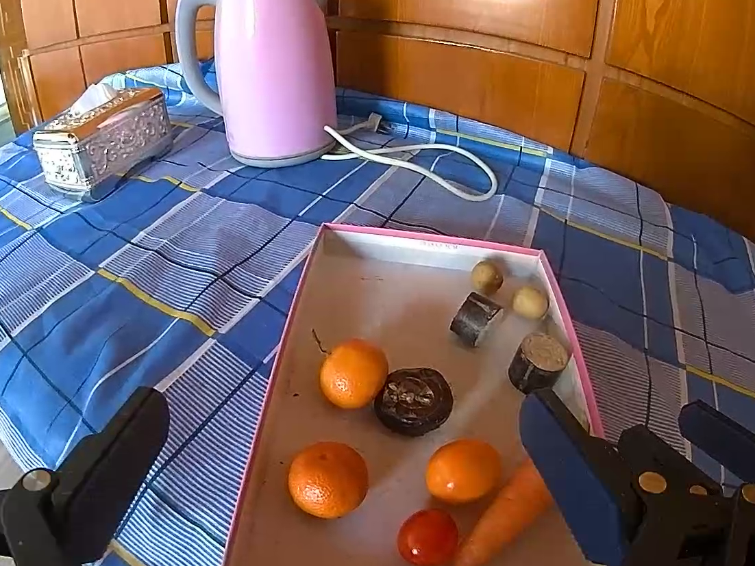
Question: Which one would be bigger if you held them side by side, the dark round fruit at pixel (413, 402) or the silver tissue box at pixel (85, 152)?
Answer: the silver tissue box

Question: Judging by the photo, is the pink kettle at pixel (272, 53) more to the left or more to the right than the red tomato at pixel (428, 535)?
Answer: left

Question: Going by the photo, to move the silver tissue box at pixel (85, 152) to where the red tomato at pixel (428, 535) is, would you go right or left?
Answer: right

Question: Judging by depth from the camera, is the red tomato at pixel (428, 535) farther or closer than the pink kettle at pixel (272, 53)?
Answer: closer

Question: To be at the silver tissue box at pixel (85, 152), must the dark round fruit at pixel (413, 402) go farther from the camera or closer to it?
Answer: farther

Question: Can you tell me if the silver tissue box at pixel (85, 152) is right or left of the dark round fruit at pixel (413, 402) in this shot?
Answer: left

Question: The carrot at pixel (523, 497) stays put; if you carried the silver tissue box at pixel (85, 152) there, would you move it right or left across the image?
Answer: right

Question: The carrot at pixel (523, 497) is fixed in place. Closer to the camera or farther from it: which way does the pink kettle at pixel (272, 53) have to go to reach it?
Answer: closer

